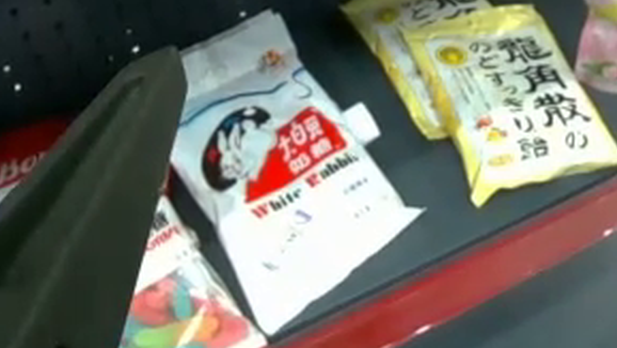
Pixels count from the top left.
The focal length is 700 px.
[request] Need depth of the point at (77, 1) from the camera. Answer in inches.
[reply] 22.2 inches from the camera.
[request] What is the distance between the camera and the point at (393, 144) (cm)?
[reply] Close to 55.9 centimeters.
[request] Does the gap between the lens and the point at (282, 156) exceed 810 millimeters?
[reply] no
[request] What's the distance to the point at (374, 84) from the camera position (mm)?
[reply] Around 600 millimeters.
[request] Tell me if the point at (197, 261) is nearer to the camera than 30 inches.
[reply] yes
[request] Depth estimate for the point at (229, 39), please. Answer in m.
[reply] Somewhere near 0.556 meters.
